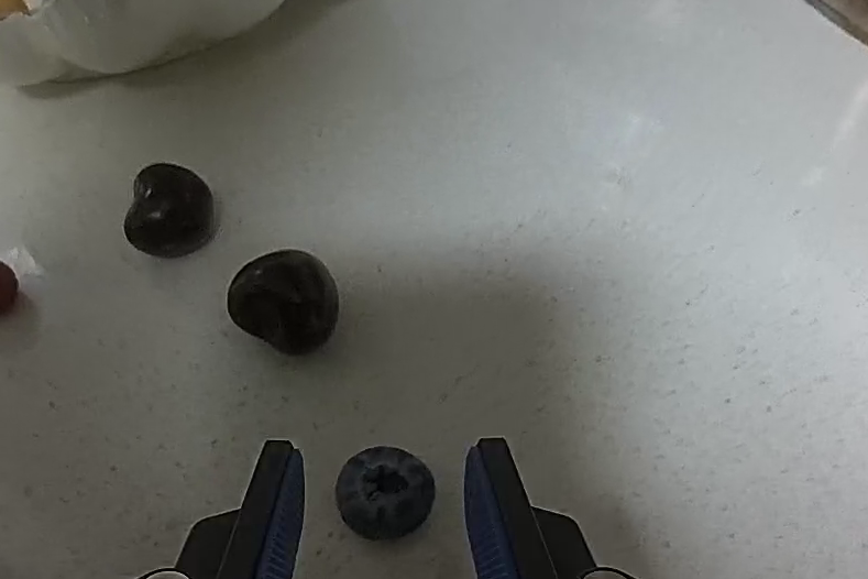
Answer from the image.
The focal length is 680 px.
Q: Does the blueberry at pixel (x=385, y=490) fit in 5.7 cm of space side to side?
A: yes
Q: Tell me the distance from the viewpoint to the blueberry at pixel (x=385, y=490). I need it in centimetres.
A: I'd say 14.6 cm.
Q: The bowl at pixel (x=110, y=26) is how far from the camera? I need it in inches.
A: Roughly 8.2 in from the viewpoint.
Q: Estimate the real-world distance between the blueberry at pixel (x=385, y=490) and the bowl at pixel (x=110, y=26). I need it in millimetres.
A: About 174 mm, straight-line.
